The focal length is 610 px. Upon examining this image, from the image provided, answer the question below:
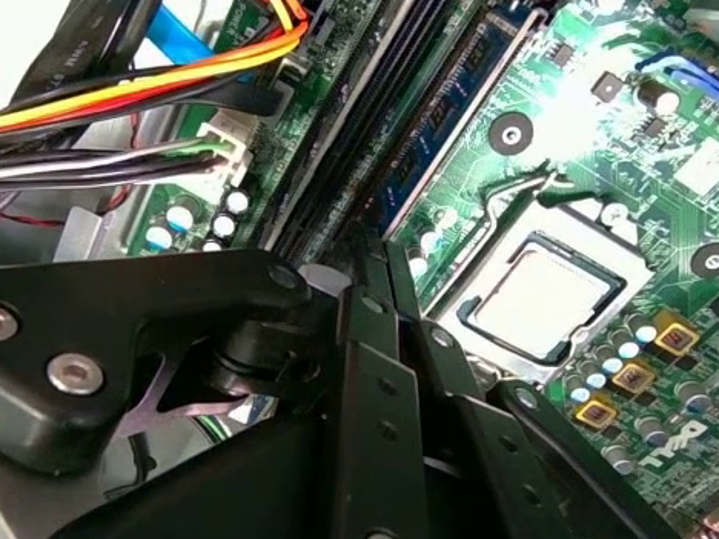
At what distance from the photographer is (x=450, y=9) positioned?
0.15m

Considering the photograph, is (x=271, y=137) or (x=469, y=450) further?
(x=271, y=137)

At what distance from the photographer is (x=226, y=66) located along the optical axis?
0.12 m

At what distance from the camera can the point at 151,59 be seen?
0.13 m

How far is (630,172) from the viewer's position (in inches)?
6.90

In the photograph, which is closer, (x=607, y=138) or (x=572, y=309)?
(x=607, y=138)

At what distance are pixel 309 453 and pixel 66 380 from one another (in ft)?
0.11

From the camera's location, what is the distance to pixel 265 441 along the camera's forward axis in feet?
0.27

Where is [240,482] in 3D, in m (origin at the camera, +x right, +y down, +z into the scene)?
(-0.015, 0.026, 0.072)

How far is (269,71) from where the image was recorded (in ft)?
0.46

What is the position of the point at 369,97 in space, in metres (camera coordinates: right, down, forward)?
(0.002, -0.044, 0.158)

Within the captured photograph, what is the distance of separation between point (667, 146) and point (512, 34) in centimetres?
5.9

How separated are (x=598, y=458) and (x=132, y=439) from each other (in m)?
0.19

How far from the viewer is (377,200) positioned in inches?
6.87

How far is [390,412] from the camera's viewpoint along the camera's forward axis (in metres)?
0.09

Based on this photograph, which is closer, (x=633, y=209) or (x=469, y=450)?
(x=469, y=450)

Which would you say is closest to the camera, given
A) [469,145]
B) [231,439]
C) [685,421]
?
[231,439]

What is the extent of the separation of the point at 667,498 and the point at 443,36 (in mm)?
197

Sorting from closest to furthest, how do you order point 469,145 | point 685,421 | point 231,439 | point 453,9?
point 231,439 → point 453,9 → point 469,145 → point 685,421

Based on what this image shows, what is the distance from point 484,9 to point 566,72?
0.03 m

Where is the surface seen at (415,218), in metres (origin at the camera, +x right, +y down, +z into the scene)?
(0.016, -0.015, 0.183)

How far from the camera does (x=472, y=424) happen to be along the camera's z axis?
98 millimetres

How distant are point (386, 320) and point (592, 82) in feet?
0.30
